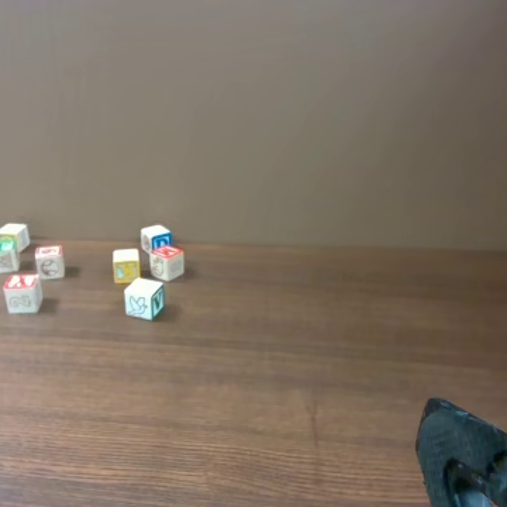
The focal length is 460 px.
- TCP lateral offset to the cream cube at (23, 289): Left 182 mm.
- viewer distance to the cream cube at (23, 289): 466 mm.
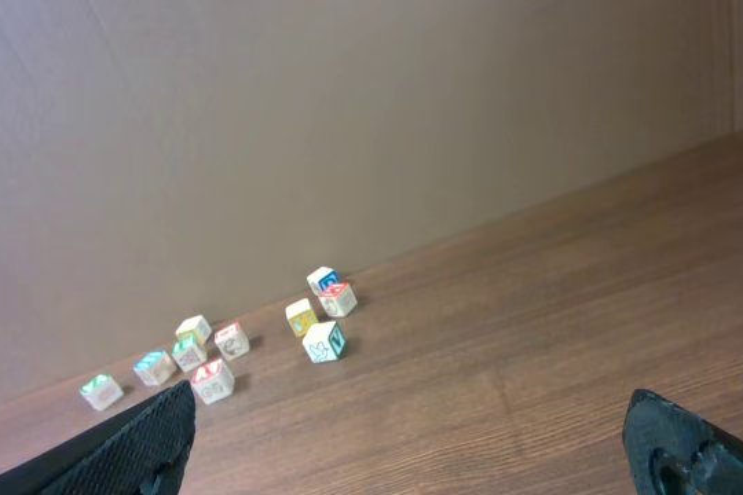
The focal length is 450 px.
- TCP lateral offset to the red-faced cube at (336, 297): Left 90 mm.
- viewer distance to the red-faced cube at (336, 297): 531 mm.
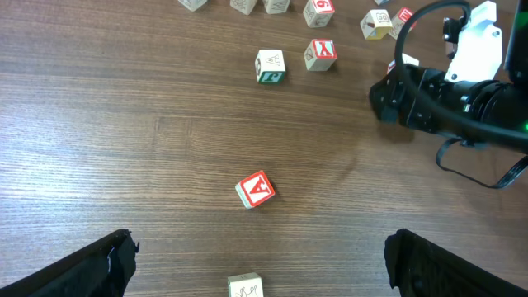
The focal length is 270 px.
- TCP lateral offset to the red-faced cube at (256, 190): Left 10 mm.
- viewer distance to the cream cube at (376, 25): 388 mm.
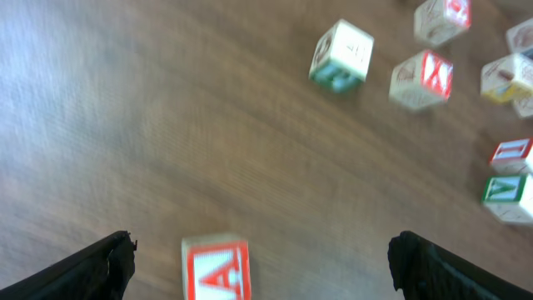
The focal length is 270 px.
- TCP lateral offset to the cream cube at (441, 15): Right 147 mm.
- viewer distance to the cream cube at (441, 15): 226 mm.
